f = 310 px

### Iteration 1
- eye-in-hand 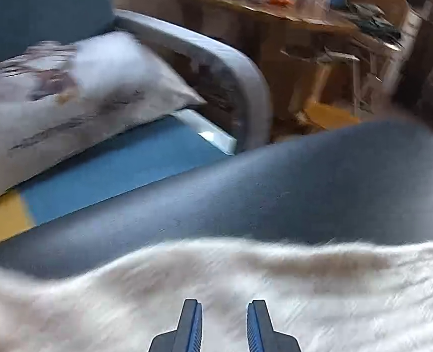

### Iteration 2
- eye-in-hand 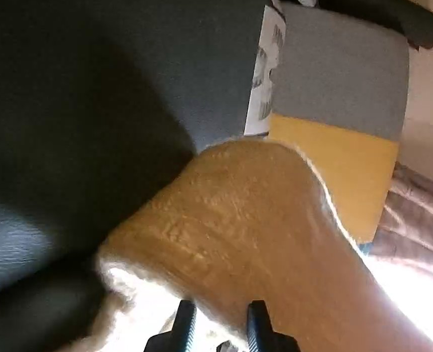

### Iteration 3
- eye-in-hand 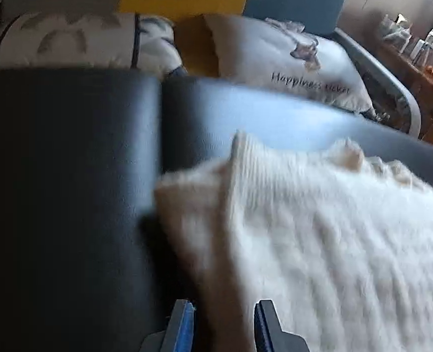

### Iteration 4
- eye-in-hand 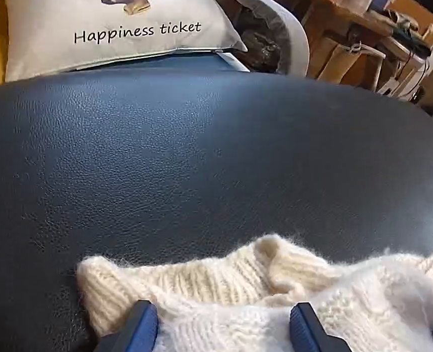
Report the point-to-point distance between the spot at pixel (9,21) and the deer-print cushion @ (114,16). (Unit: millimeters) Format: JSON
{"estimate_mm": 244}
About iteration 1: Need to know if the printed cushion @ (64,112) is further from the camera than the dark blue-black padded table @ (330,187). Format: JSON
{"estimate": true}
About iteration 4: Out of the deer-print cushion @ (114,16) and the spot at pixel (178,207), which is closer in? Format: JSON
{"estimate": "spot at pixel (178,207)"}
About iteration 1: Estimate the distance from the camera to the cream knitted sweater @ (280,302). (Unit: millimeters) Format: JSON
{"estimate_mm": 149}
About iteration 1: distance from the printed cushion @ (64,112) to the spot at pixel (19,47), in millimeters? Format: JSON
{"estimate_mm": 288}
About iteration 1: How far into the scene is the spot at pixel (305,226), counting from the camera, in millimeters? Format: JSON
{"estimate_mm": 222}
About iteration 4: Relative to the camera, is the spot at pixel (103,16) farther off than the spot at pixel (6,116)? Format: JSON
{"estimate": true}
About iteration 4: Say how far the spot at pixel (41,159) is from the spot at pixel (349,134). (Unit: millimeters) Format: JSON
{"estimate_mm": 306}
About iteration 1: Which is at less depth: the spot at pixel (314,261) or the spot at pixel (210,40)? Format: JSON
{"estimate": "spot at pixel (314,261)"}
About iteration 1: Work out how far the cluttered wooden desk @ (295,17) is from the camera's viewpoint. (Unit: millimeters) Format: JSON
{"estimate_mm": 873}
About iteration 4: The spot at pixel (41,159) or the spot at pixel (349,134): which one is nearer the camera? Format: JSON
{"estimate": "spot at pixel (41,159)"}
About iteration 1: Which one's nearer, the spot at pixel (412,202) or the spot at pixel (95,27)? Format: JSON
{"estimate": "spot at pixel (412,202)"}
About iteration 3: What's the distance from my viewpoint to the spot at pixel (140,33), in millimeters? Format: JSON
{"estimate_mm": 666}
